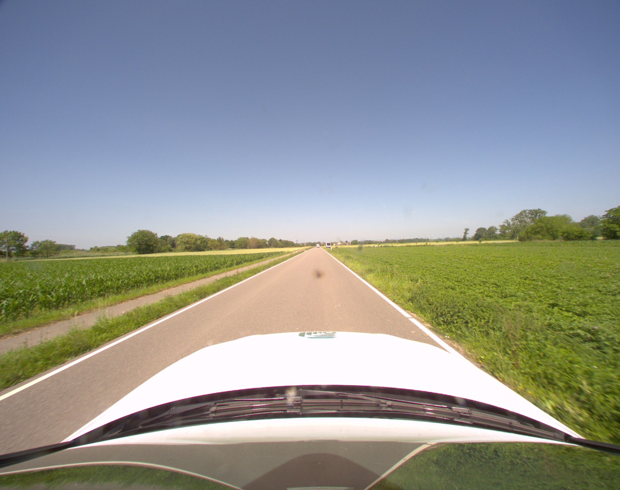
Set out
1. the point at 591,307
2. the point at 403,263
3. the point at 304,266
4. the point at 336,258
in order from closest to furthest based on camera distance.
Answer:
1. the point at 591,307
2. the point at 304,266
3. the point at 403,263
4. the point at 336,258

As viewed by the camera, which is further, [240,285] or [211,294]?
[240,285]

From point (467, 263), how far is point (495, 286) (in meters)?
9.79

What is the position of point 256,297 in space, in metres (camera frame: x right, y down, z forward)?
(-1.81, 1.65, 7.22)

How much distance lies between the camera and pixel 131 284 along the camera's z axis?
11.3m

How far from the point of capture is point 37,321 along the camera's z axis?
21.7 feet

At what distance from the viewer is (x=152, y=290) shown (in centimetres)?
1129

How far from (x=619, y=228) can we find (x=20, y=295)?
112 metres

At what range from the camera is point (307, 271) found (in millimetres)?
13646

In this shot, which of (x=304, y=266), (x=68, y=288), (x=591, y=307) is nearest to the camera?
(x=591, y=307)

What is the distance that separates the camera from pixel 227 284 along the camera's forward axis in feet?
33.1

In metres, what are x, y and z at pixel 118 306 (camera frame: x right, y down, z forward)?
(-7.26, 2.31, 8.60)

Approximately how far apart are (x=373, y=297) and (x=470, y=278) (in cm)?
523

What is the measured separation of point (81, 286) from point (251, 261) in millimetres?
21985

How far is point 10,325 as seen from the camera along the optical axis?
6118mm

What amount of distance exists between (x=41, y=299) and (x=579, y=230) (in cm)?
12103

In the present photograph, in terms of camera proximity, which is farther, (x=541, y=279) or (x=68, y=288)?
(x=541, y=279)

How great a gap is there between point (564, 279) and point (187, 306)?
14.7 metres

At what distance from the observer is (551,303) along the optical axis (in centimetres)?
595

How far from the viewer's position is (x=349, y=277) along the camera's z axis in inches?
422

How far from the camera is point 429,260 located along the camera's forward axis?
68.0 ft

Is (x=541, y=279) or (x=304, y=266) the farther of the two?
(x=304, y=266)

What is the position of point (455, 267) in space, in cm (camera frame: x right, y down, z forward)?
(869, 147, 1432)
